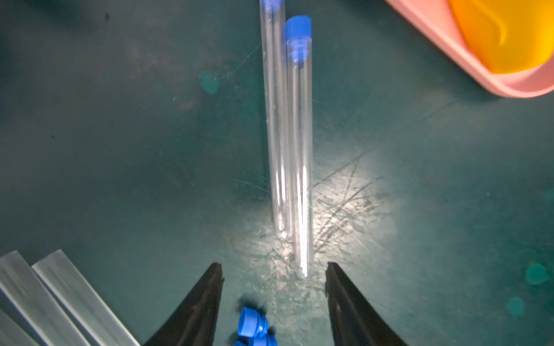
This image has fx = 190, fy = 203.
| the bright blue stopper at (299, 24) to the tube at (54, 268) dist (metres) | 0.23 |
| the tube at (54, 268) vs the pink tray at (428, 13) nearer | pink tray |
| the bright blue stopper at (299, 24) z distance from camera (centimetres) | 11 |
